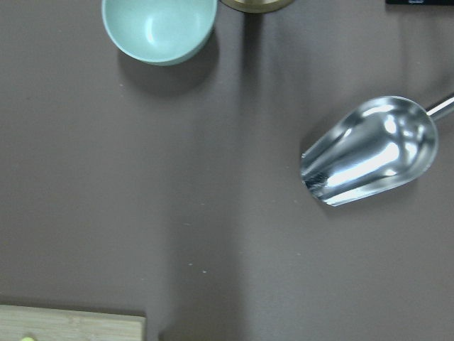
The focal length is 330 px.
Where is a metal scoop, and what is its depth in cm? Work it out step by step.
Pixel: (384, 145)
Opposite edges: (365, 102), (394, 187)
Apparent size = √((394 − 365)² + (187 − 102)²) = 90 px
Real size ≈ 10.0 cm
Depth = focal length × real size ÷ apparent size = 330 × 10.0 ÷ 90 = 36.7 cm
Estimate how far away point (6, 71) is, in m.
0.45
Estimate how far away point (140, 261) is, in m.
0.42
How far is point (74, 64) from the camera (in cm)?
44.3
